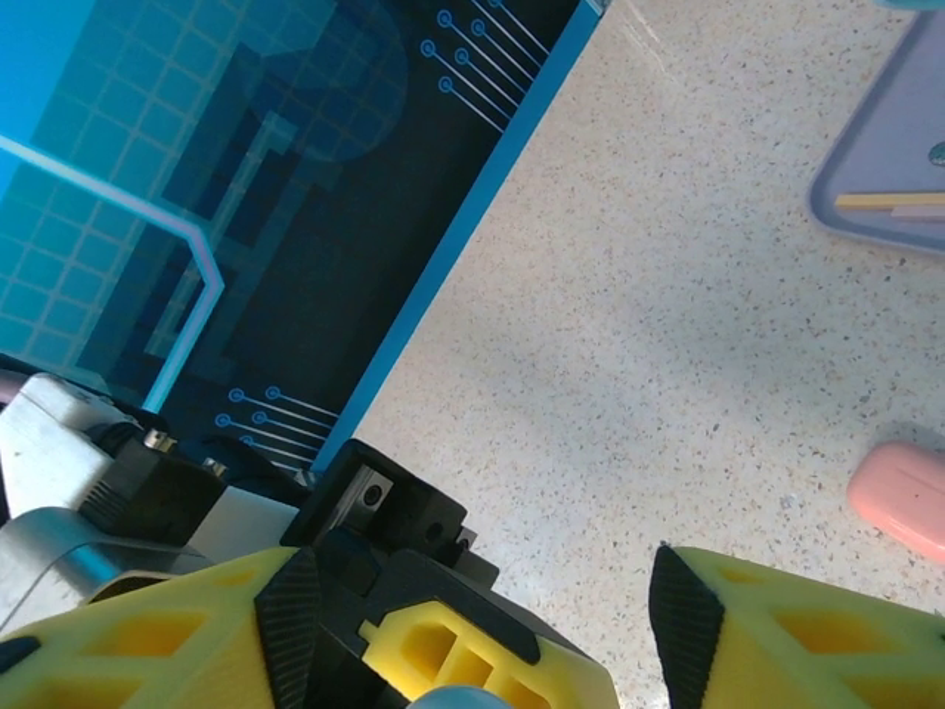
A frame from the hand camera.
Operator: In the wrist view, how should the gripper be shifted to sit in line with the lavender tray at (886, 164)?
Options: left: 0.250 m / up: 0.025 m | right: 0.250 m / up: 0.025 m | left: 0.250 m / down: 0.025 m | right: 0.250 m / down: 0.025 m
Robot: right: 0.250 m / up: 0.025 m
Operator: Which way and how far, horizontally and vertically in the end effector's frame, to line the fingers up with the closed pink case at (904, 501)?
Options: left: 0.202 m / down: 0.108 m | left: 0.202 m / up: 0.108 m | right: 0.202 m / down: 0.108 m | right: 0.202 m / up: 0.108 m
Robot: right: 0.202 m / down: 0.108 m
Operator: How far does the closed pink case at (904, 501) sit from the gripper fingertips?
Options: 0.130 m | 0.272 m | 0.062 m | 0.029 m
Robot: 0.272 m
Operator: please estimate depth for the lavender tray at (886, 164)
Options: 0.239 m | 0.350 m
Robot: 0.350 m
